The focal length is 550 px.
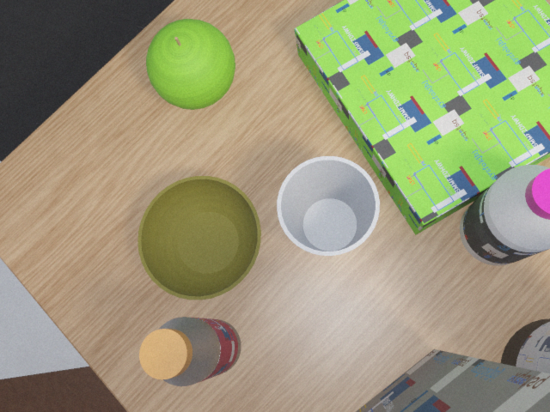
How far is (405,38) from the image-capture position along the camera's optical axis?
0.460 metres

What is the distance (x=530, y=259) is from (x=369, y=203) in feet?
0.502

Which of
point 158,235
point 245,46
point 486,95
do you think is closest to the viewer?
point 486,95

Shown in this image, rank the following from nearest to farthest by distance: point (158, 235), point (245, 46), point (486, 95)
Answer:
point (486, 95)
point (158, 235)
point (245, 46)

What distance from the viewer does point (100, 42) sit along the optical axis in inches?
32.27

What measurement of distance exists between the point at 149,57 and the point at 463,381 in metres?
0.353

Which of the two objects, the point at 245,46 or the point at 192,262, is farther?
the point at 245,46

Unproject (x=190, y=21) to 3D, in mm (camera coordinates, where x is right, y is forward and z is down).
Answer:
(-72, 468, -158)

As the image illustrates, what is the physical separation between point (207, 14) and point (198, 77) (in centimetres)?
11.7

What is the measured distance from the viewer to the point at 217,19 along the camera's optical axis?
54.0 cm

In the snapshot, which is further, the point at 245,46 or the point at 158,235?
the point at 245,46

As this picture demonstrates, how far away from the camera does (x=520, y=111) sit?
1.426ft

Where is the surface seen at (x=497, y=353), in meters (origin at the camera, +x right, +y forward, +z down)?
(0.180, 0.443, 0.119)

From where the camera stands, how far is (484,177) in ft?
1.399

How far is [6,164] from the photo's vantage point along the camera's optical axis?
532 mm

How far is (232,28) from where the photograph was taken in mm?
535

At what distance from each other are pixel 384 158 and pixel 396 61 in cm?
8.5

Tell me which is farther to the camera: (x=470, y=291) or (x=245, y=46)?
(x=245, y=46)

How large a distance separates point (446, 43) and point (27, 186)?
0.403m

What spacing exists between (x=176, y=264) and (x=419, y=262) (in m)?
0.211

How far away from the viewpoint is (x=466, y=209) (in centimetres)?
46.9

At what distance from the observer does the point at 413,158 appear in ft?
1.432

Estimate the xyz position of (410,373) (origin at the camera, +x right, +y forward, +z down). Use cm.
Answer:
(10.4, 42.1, 12.9)
